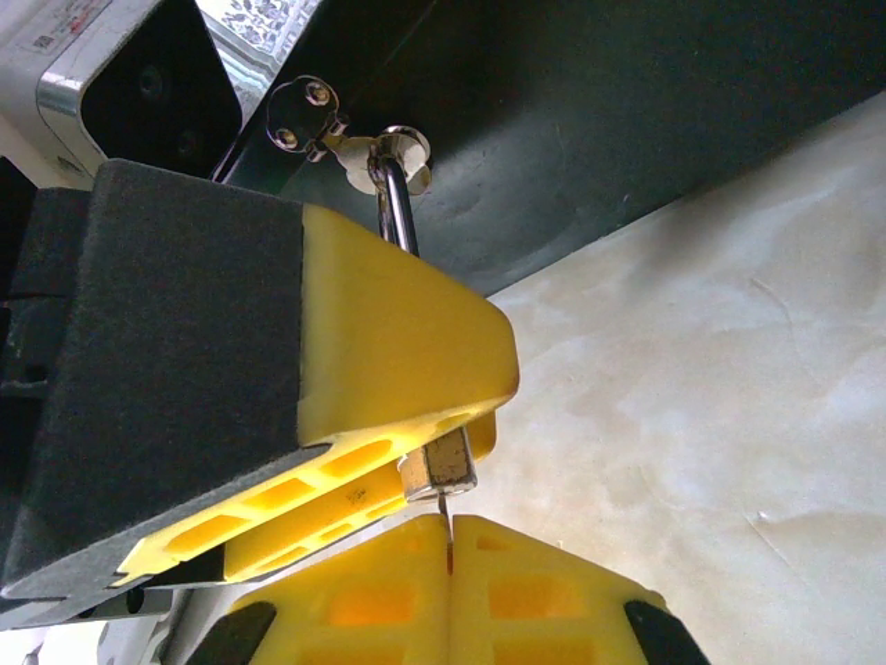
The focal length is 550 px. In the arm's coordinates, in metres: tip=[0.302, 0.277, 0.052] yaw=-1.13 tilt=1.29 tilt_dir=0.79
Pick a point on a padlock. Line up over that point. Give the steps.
Padlock: at (439, 463)
Where the gripper would land: (446, 544)
Error right in the picture ≈ 0.011 m
Error up in the picture ≈ 0.008 m
Picture right, in the arm's axes = (cos(yaw), sin(yaw)) = (cos(-1.13), sin(-1.13)) = (0.427, -0.904)
Picture up, in the arm's axes = (-sin(yaw), cos(yaw)) = (0.904, 0.427)
Move = error right * picture right + error up * picture up = 0.011 * (0.427, -0.904) + 0.008 * (0.904, 0.427) = (0.012, -0.007) m
New position = tip + move = (0.302, 0.277) + (0.012, -0.007) = (0.314, 0.270) m
Length of the move = sqrt(0.012^2 + (-0.007)^2) = 0.014 m
Lined up before the move (within 0.02 m)? 0.014 < 0.02, so yes
